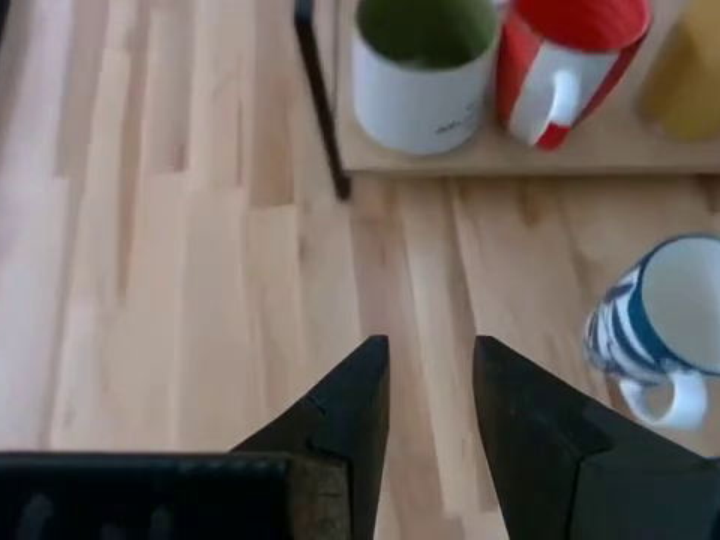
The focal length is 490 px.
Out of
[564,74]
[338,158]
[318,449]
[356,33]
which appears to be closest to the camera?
[318,449]

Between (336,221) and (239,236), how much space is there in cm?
8.1

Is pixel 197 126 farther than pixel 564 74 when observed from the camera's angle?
Yes

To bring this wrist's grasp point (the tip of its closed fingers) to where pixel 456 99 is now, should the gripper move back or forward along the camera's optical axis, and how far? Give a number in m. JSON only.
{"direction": "forward", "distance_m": 0.206}

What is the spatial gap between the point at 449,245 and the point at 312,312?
123mm

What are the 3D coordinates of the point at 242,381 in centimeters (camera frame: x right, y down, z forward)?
(-8.5, 8.2, 36.1)

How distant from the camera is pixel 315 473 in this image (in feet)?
0.14

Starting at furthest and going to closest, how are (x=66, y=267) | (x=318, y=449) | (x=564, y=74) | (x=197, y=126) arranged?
(x=197, y=126) → (x=66, y=267) → (x=564, y=74) → (x=318, y=449)

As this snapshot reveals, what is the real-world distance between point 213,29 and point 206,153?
151 millimetres

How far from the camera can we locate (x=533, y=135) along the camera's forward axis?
13.35 inches

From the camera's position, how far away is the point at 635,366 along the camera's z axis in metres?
0.29

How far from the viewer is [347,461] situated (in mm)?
57

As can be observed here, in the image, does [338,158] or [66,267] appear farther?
[66,267]

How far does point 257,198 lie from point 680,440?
1.235ft

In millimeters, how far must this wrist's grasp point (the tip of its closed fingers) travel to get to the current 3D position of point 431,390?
257

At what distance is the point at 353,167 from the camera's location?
0.38 metres

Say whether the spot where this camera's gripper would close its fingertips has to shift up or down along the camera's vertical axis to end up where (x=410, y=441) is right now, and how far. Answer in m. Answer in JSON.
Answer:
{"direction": "down", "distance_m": 0.101}

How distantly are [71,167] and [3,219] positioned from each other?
6.7cm

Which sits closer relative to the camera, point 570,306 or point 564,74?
point 564,74

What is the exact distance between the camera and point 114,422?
0.35m

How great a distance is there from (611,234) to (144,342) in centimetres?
38.2

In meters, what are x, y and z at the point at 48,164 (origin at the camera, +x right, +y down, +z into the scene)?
(-0.270, -0.092, 0.439)

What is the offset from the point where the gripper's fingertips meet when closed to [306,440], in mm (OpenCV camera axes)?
(-24, 2, -47)

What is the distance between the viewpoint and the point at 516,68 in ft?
1.01

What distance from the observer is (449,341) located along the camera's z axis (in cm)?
36.6

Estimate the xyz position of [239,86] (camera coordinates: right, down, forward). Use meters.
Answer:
(-0.113, -0.174, 0.468)

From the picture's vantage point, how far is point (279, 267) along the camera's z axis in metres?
0.39
